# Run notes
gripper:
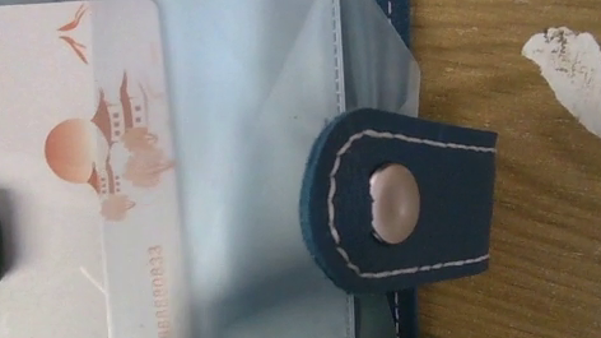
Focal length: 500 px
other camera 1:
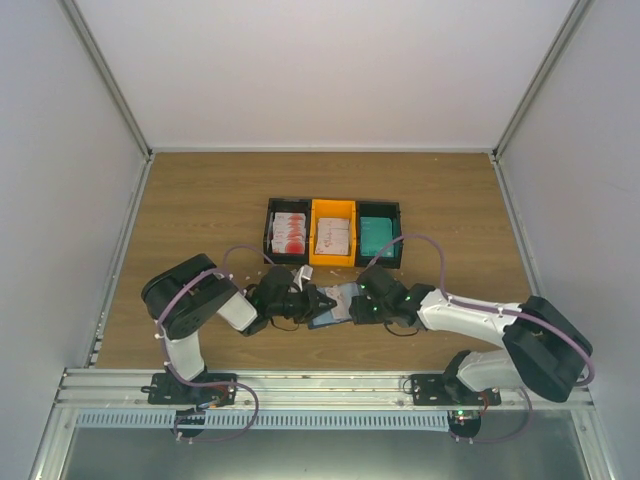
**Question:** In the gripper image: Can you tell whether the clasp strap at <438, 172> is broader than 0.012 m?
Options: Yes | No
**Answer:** Yes

